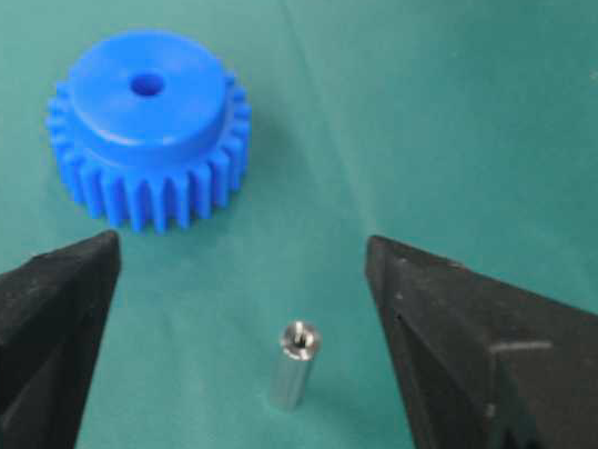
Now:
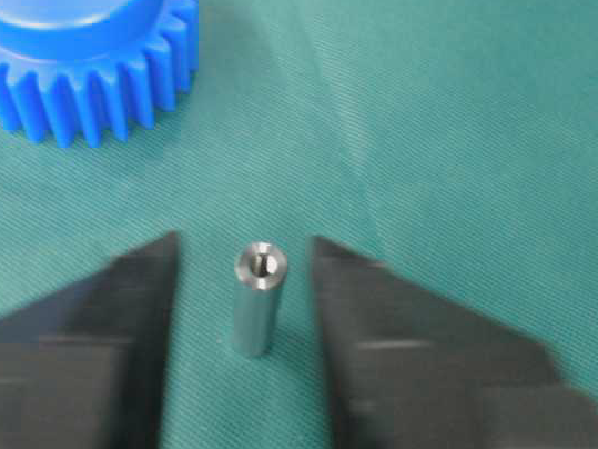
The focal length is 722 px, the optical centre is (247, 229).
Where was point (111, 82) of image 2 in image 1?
[182, 186]
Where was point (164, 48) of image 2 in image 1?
[224, 160]
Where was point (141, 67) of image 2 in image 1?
[206, 174]
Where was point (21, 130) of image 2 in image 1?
[104, 217]
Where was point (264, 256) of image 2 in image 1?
[301, 331]
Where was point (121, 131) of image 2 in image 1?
[184, 221]
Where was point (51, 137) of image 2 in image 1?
[128, 224]
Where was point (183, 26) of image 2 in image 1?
[239, 142]
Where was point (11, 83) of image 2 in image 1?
[104, 184]
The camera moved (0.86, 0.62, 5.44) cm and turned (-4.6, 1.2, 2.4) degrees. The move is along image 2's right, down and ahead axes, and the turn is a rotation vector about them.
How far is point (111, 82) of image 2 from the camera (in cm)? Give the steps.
In image 1: (182, 186)
Lens distortion: small
With the camera's turn undone = (182, 186) rotated by (4.6, -1.2, -2.4) degrees = (163, 130)
Parallax in x = 163 - 111 = 52 px
Pixels from centre = 163 - 247 = -84 px
Depth = (focal length * move right - pixels from centre * move ahead) / parallax = (722 * 0.86 - (-84) * 5.44) / 52 = (620.92 - (-456.96)) / 52 = 1077.88 / 52 = 20.7 cm
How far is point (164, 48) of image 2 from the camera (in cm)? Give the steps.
In image 1: (224, 160)
Lens distortion: small
With the camera's turn undone = (224, 160) rotated by (4.6, -1.2, -2.4) degrees = (204, 102)
Parallax in y = 102 - 48 = 54 px
Pixels from centre = 102 - 229 = -127 px
Depth = (focal length * move down - pixels from centre * move ahead) / parallax = (722 * 0.62 - (-127) * 5.44) / 54 = (447.64 - (-690.88)) / 54 = 1138.52 / 54 = 21.1 cm
